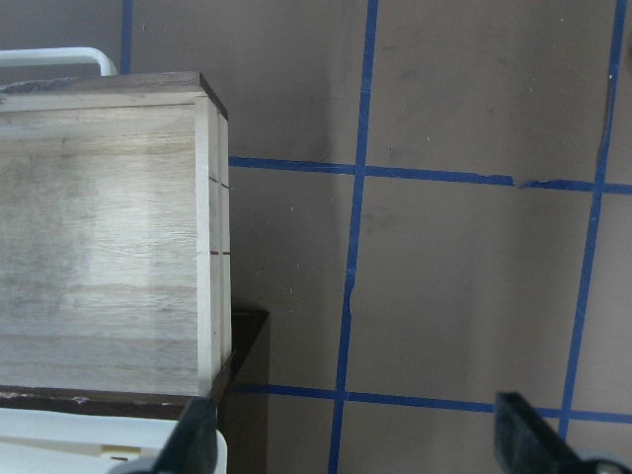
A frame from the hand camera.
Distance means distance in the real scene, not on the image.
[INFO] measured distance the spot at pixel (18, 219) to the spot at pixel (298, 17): 31.1 centimeters
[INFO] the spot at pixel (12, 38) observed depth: 46.3 centimeters
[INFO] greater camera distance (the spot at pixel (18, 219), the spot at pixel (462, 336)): the spot at pixel (462, 336)
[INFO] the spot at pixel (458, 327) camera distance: 47.6 centimeters
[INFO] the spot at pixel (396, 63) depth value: 45.0 centimeters
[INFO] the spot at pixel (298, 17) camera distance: 44.8 centimeters
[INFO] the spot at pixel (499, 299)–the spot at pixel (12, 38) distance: 56.5 centimeters
